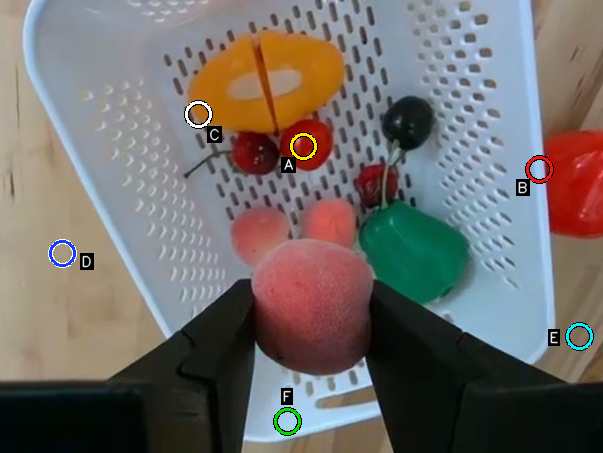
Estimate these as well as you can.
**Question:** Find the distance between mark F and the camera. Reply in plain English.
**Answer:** Roughly 18.6 centimeters from the viewpoint.

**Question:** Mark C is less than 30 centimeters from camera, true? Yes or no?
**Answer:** yes

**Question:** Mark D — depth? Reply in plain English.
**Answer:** About 22.9 centimeters from the camera.

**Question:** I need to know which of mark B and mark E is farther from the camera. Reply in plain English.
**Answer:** I think mark E.

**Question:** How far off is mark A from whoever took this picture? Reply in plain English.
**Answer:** Roughly 19.5 centimeters.

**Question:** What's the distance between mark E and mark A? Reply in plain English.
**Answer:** Roughly 23.6 centimeters in a straight line.

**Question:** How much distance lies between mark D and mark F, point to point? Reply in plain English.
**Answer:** It comes to 15.9 centimeters.

